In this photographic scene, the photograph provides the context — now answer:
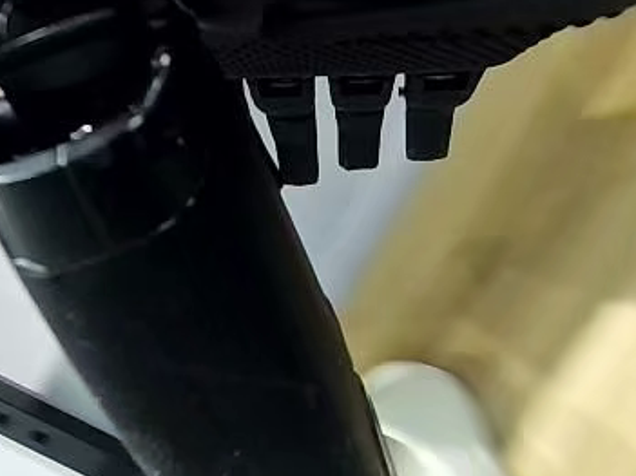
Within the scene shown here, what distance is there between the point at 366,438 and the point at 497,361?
264 mm

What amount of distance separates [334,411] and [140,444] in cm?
2.6

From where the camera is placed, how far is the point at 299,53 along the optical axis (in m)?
0.068

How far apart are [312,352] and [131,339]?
24 millimetres

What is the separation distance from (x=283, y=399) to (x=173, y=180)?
0.034 meters

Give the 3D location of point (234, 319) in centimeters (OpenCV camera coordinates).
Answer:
(-1.0, 1.0, 6.5)

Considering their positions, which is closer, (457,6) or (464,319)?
(457,6)

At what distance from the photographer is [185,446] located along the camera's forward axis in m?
0.073

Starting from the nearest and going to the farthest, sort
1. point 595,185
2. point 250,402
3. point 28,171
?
1. point 28,171
2. point 250,402
3. point 595,185

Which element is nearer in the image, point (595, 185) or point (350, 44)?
point (350, 44)

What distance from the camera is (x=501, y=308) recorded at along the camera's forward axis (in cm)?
35.3

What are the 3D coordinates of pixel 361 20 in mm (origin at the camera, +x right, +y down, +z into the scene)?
(5, -23, 58)

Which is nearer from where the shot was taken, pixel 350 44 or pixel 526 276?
pixel 350 44

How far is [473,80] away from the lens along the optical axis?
11.3 cm

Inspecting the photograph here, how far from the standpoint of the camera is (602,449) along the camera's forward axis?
22.8 cm

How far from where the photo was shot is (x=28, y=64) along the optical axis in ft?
0.173

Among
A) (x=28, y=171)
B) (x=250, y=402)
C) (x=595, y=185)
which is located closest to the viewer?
(x=28, y=171)

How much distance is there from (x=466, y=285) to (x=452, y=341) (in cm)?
3.8

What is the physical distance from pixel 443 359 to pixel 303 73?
0.317 meters

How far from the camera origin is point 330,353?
7.7 centimetres

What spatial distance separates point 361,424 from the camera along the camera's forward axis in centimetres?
8.5

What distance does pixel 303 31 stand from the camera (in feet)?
0.197

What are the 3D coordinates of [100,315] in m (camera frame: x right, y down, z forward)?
(-0.024, 0.009, 0.060)
